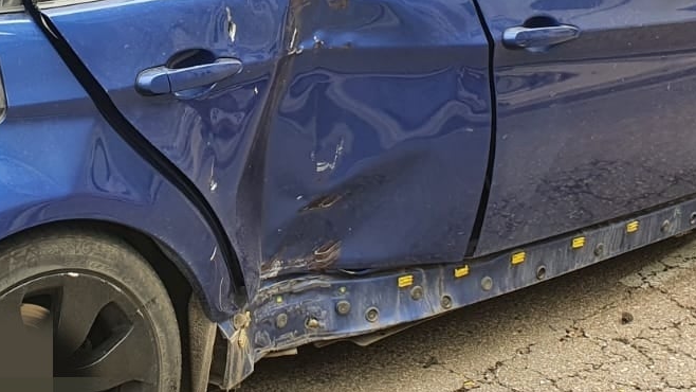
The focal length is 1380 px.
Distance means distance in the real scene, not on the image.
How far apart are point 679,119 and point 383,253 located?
113cm

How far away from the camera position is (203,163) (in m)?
2.89

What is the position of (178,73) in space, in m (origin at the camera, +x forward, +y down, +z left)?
(2.80, -0.25, 0.35)

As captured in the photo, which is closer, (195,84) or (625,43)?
(195,84)

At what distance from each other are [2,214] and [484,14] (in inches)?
56.3

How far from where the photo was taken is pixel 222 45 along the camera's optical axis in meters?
2.90

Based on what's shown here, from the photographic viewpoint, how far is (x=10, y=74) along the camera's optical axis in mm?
2541

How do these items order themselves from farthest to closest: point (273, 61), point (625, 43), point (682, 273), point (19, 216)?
point (682, 273), point (625, 43), point (273, 61), point (19, 216)

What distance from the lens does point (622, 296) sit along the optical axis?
176 inches

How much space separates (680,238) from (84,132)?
9.51ft

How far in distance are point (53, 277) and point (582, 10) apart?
167cm

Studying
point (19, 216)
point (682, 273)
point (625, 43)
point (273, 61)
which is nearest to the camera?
point (19, 216)

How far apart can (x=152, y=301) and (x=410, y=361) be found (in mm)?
1241

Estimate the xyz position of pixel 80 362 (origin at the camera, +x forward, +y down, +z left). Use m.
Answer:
(2.81, 0.34, 0.55)

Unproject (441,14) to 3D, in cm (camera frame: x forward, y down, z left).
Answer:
(333, -44, -22)

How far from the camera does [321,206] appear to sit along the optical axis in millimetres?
3252

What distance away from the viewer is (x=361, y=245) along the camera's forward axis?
11.1ft

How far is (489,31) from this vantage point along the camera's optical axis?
11.3 feet

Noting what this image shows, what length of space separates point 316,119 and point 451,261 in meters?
0.68

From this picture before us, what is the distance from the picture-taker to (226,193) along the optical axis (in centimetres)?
298

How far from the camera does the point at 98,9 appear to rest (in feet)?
8.90

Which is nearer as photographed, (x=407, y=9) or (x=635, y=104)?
(x=407, y=9)

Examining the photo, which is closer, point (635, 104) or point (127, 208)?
point (127, 208)
